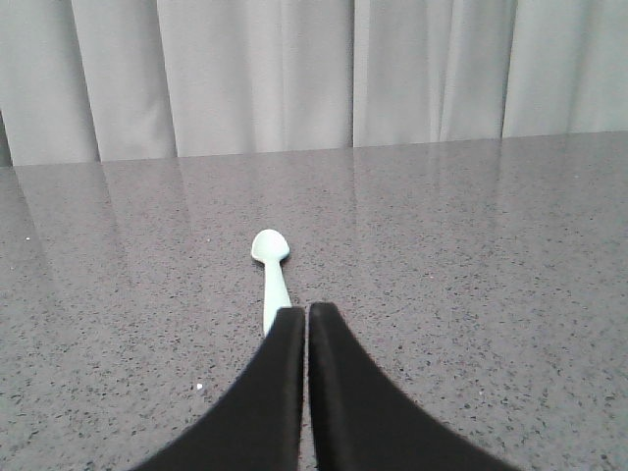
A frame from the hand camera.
Lateral offset direction of the spoon near x=271, y=275 relative to the TCP: left or right?
left

What is the projected distance from the fingertips to the spoon near x=271, y=275 along the approach direction? Give it in millimetres.
226

